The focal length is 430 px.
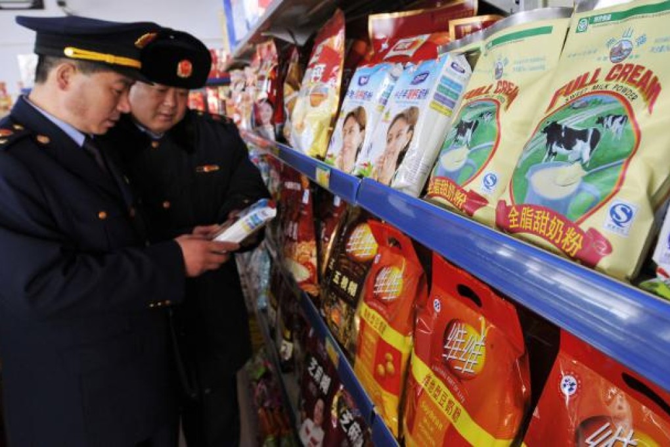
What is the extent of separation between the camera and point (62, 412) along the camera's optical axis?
1295 millimetres

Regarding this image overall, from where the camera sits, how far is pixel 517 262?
19.0 inches

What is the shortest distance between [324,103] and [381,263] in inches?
22.8

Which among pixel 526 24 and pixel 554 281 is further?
pixel 526 24

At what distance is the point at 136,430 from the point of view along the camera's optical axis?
141 centimetres

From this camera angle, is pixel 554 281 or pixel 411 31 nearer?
pixel 554 281

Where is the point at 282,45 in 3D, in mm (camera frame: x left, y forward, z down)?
(281, 2291, -946)

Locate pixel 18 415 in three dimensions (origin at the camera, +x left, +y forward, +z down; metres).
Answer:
(0.99, 1.34, 0.60)

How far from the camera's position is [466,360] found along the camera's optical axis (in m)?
0.74

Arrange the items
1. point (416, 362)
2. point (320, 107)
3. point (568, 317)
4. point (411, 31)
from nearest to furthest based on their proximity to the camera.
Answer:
point (568, 317)
point (416, 362)
point (411, 31)
point (320, 107)

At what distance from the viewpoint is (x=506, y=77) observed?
671 millimetres

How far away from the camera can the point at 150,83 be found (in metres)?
1.49

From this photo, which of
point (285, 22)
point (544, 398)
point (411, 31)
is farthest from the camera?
point (285, 22)

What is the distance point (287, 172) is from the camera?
6.69 ft

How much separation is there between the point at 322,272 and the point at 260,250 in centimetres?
180

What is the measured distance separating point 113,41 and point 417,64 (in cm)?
87

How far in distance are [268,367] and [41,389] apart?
4.86 feet

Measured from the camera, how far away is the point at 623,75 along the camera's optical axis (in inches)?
19.7

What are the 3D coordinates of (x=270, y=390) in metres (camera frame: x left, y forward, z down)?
(0.36, 2.42, 0.94)

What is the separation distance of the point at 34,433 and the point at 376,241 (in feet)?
3.98

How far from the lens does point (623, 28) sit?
1.69ft

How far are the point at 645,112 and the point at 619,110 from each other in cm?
3

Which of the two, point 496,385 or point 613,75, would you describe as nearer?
point 613,75
